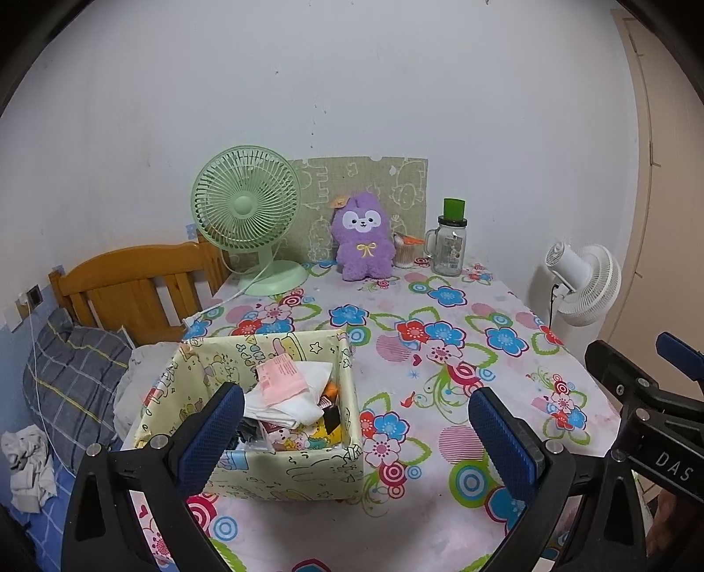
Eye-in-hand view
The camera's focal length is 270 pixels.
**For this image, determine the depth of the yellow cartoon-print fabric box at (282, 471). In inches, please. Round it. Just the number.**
6

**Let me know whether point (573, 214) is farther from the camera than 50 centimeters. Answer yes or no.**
Yes.

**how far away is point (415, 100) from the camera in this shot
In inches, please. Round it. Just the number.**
21

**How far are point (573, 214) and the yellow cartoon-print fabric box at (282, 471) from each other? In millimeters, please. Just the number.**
1101

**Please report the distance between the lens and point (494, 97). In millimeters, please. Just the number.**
516

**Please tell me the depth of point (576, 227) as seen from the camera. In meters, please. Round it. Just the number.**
0.73

